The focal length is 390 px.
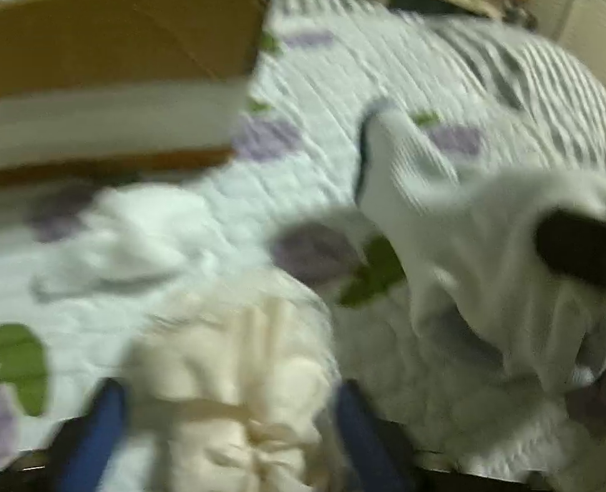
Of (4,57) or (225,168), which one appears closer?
(4,57)

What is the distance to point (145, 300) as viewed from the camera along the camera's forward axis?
14.6 cm

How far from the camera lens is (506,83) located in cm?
23.3

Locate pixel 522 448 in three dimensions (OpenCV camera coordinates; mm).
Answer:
(89, 72, 115)

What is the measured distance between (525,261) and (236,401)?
8.9cm

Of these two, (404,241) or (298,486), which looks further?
(404,241)

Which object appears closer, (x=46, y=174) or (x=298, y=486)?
(x=298, y=486)

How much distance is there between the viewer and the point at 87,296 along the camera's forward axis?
0.140m

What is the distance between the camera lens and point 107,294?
0.469ft

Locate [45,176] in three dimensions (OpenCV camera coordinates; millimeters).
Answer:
(-128, -40, 163)

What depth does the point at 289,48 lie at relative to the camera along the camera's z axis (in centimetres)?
27.2

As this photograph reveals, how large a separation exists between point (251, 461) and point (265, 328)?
0.039 metres

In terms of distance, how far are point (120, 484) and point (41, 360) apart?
57 mm

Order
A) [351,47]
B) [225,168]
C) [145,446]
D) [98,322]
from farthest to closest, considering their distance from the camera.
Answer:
[351,47]
[225,168]
[98,322]
[145,446]

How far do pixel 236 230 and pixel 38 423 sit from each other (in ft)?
0.400

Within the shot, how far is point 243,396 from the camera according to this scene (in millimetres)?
97

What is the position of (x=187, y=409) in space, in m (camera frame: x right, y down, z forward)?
(-0.031, 0.046, 0.097)

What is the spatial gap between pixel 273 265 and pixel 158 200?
0.190 feet

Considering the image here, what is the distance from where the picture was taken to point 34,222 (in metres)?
0.155

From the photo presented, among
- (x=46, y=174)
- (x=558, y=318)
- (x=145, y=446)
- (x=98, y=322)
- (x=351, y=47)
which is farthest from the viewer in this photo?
(x=351, y=47)

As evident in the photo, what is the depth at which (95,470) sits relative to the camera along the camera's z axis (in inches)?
2.88

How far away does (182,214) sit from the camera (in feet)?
0.504

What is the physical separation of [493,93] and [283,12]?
206 millimetres
